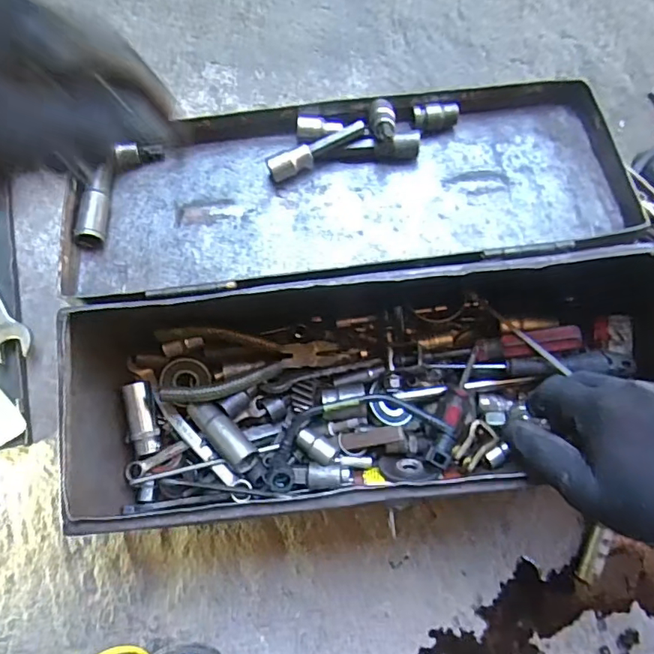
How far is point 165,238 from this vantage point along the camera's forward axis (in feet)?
1.390

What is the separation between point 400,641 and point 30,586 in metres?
0.340

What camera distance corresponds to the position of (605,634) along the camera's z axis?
462mm

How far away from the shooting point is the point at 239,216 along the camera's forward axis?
42.7cm

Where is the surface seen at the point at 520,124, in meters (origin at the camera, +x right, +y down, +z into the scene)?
(0.169, -0.178, 0.454)

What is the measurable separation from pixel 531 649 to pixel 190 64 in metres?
0.680

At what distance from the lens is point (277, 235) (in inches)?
16.48

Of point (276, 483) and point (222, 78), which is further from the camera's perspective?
point (222, 78)

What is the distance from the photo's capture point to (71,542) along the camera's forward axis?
48.3 centimetres

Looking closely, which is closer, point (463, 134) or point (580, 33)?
point (463, 134)

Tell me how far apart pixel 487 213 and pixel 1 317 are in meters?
0.461

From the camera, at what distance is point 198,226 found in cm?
42.5

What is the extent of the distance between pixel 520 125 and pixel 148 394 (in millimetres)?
407

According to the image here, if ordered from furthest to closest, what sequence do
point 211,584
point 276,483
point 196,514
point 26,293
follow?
point 26,293, point 211,584, point 276,483, point 196,514

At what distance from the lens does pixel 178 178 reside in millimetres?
446

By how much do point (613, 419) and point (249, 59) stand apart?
0.513 metres

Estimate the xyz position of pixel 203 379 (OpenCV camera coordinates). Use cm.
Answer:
(-11.3, 4.9, 47.5)

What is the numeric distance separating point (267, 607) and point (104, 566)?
15.5cm

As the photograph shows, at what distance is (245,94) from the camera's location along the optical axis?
0.571 meters

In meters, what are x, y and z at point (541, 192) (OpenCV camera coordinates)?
(0.177, -0.111, 0.427)

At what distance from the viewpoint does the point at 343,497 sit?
342 millimetres

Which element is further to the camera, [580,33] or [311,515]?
[580,33]

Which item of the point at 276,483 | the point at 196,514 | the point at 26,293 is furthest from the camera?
the point at 26,293
